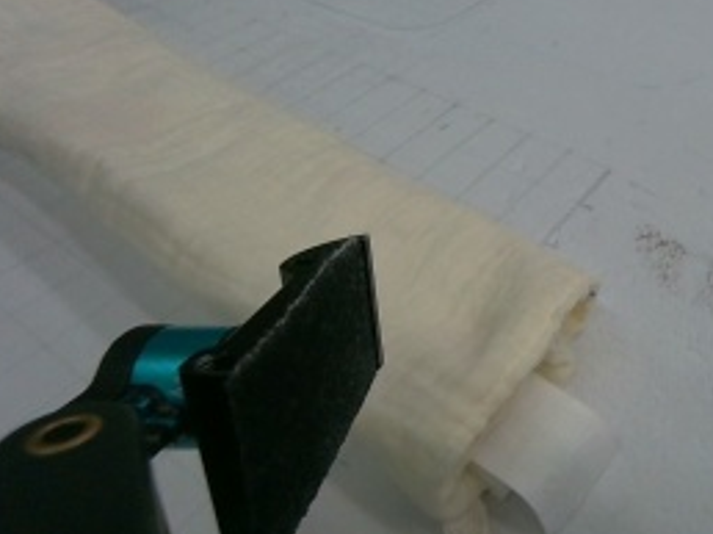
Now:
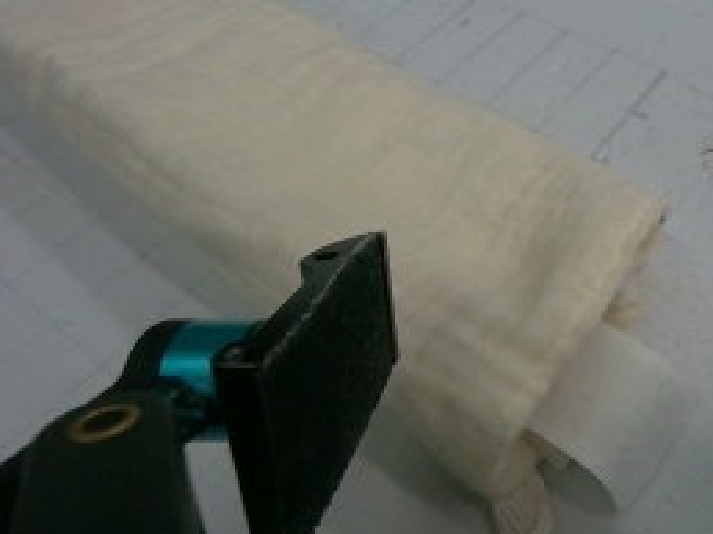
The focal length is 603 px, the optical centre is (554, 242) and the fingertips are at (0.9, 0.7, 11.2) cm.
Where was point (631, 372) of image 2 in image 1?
[560, 417]
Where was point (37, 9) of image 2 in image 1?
[92, 119]
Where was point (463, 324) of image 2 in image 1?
[422, 374]
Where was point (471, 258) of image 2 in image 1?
[432, 323]
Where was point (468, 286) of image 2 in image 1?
[428, 345]
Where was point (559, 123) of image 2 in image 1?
[518, 213]
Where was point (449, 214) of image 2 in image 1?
[418, 288]
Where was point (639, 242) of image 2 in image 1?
[568, 311]
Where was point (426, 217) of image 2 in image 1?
[400, 290]
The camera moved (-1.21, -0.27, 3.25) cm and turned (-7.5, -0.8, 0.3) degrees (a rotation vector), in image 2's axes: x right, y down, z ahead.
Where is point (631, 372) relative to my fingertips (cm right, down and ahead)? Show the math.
Match in image 1: (560, 417)
Lens distortion: small
Corrected for the turn = (560, 417) rotated by (7.5, 0.8, -0.3) degrees = (569, 334)
Disparity in x = 569 - 631 = -62 px
Pixels from centre = 569 - 554 = 15 px
Depth = (focal length * move right - pixels from centre * move ahead) / disparity = (603 * (-1.21) - 15 * 3.25) / (-62) = (-729.63 - 48.75) / (-62) = -778.38 / (-62) = 12.6 cm
Right of the camera = (x - centre x) * depth / focal length = (631 - 554) * 12.6 / 603 = 1.6 cm
Down from the camera = (y - centre y) * depth / focal length = (372 - 242) * 12.6 / 603 = 2.7 cm
Offset = (right, down, depth) - fingertips = (1.6, 2.7, 12.6) - (0.9, 0.7, 11.2) = (0.7, 2.0, 1.4) cm
Between the fingers? no
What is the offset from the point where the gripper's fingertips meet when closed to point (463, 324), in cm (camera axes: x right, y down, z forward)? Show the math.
Match in image 1: (422, 374)
Lens distortion: small
Corrected for the turn = (422, 374) rotated by (7.5, 0.8, -0.3) degrees = (434, 294)
Disparity in y = 294 - 324 = -30 px
Pixels from centre = 294 - 242 = 52 px
Depth = (focal length * move down - pixels from centre * move ahead) / disparity = (603 * (-0.27) - 52 * 3.25) / (-30) = (-162.81 - 169) / (-30) = -331.81 / (-30) = 11.1 cm
Right of the camera = (x - centre x) * depth / focal length = (463 - 554) * 11.1 / 603 = -1.7 cm
Down from the camera = (y - centre y) * depth / focal length = (324 - 242) * 11.1 / 603 = 1.5 cm
Offset = (right, down, depth) - fingertips = (-1.7, 1.5, 11.1) - (0.9, 0.7, 11.2) = (-2.6, 0.8, -0.1) cm
Between the fingers? maybe
